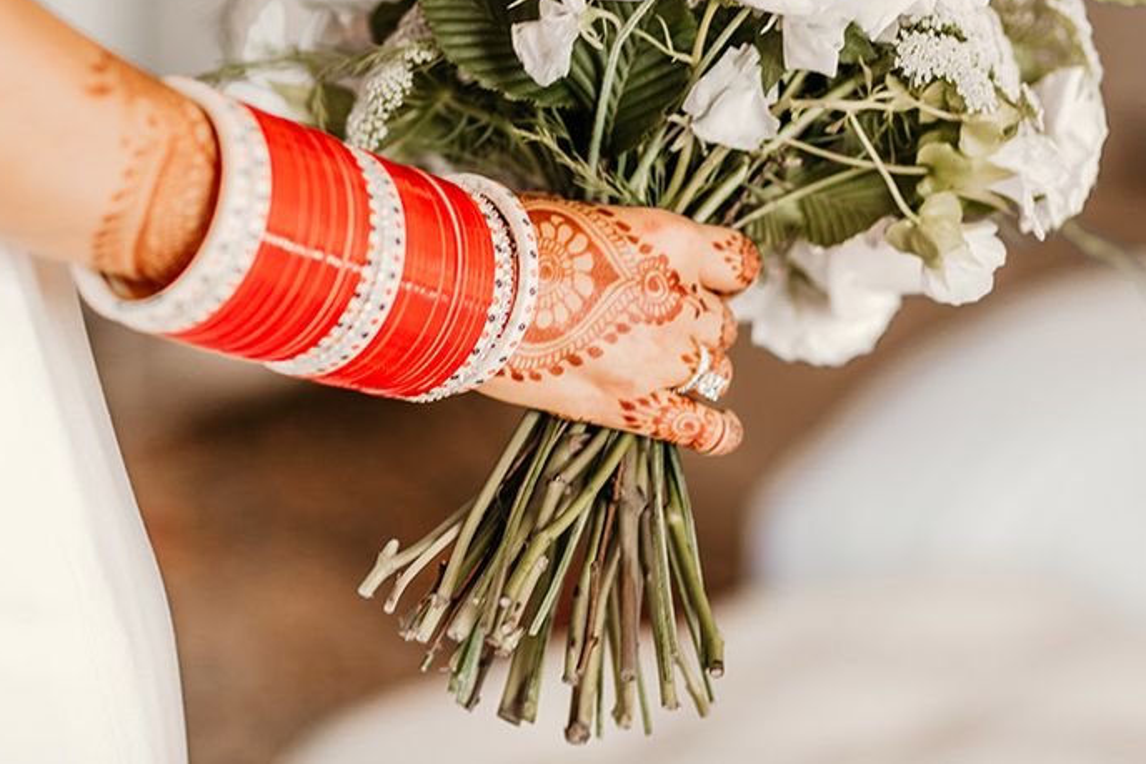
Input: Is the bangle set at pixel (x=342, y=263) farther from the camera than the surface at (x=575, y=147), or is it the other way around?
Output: surface at (x=575, y=147)
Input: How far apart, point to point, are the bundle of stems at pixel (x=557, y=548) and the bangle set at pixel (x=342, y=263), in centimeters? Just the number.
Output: 15.4
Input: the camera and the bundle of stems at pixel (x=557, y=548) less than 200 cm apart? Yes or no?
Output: yes
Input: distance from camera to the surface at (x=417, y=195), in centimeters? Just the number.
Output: 73.8
